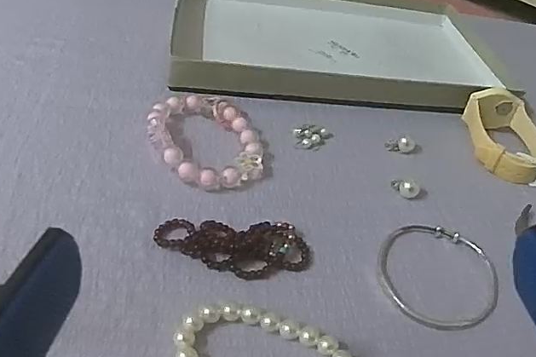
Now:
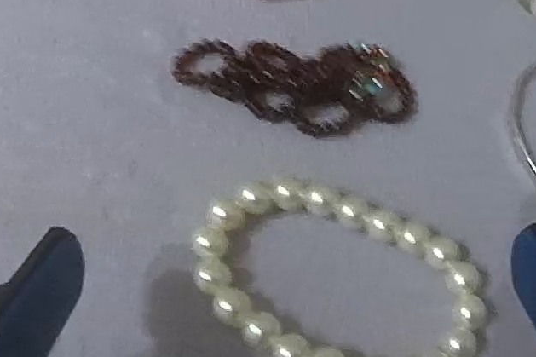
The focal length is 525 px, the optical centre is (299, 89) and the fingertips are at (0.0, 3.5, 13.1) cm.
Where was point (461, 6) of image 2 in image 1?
[347, 192]
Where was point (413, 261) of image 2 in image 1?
[309, 350]
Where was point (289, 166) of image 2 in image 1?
[229, 296]
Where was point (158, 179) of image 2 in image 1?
[149, 302]
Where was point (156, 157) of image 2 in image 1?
[146, 289]
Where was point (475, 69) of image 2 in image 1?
[354, 234]
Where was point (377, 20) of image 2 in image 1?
[288, 205]
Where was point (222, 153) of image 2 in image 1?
[188, 288]
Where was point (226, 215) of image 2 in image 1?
[193, 322]
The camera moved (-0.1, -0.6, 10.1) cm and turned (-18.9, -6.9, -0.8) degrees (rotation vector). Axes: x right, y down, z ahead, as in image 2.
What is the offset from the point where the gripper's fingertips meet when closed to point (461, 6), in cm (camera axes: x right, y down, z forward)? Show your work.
In image 1: (347, 192)
Lens distortion: too large to triangulate
Depth by eye ~ 21.2 cm
Right of the camera ~ 6.8 cm
Down from the camera ~ -3.5 cm
From the fingertips = (right, down, depth) - fingertips = (6.8, -3.5, 21.2) - (0.0, 3.5, 13.1) = (6.8, -7.0, 8.1) cm
If I closed now, would that point be between the fingertips? no
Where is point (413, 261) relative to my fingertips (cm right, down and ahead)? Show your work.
In image 1: (309, 350)
Lens distortion: too large to triangulate
Depth by eye ~ 13.9 cm
Right of the camera ~ 3.2 cm
Down from the camera ~ 4.8 cm
From the fingertips = (right, down, depth) - fingertips = (3.2, 4.8, 13.9) - (0.0, 3.5, 13.1) = (3.2, 1.3, 0.8) cm
If I closed now, would that point be between the fingertips? maybe
